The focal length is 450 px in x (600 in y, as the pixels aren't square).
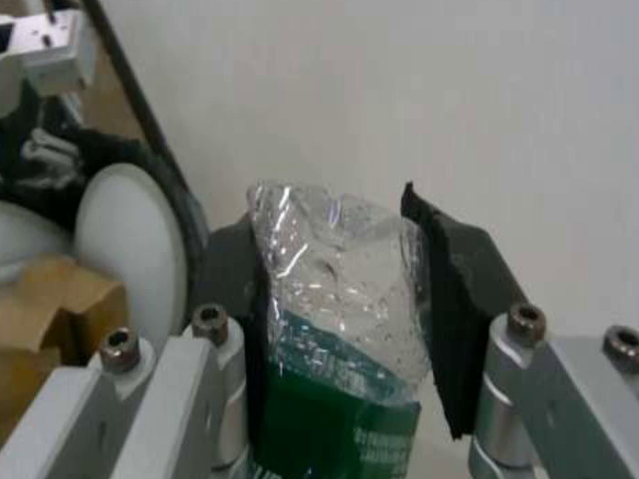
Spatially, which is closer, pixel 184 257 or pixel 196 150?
pixel 184 257

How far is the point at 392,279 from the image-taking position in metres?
0.11

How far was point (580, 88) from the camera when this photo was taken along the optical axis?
27.2 cm

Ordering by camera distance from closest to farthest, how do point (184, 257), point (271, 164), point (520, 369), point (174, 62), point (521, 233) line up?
point (520, 369) → point (521, 233) → point (184, 257) → point (271, 164) → point (174, 62)

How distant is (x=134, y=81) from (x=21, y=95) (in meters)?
0.56

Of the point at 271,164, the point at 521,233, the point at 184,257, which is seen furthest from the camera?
the point at 271,164

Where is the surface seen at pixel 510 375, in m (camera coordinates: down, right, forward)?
(0.019, 0.035, 0.086)

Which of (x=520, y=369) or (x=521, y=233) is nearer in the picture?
(x=520, y=369)

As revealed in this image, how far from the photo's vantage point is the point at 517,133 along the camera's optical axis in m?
0.31

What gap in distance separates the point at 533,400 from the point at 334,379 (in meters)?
0.04

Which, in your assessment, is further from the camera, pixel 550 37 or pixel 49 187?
pixel 49 187

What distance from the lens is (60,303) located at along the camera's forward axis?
0.36 meters

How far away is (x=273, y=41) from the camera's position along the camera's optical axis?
1.606 ft

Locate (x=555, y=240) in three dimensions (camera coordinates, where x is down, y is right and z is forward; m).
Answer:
(0.000, 0.157, 0.307)

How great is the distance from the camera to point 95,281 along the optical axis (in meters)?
0.38

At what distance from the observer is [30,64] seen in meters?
0.32

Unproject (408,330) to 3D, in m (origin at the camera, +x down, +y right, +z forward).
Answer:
(0.016, 0.021, 0.106)

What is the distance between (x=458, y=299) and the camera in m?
0.10

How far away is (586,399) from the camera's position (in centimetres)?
6.7

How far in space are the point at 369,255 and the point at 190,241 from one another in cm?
32.3

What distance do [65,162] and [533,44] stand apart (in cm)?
36.9

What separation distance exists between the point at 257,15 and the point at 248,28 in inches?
0.88

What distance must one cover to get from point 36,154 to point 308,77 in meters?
0.25
